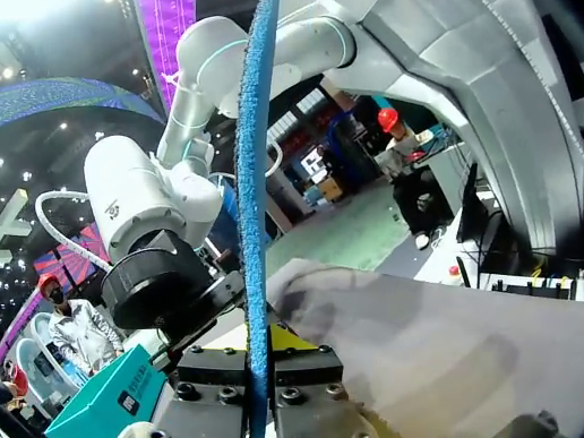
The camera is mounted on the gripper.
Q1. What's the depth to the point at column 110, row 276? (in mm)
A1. Roughly 121 mm.

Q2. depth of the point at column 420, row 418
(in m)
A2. Roughly 0.133 m.

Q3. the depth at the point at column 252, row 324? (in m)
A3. Roughly 0.074 m.

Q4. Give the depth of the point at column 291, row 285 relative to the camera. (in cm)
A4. Roughly 67.2 cm.

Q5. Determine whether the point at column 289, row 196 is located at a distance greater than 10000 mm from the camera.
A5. No.

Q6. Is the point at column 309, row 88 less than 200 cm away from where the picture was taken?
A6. No.

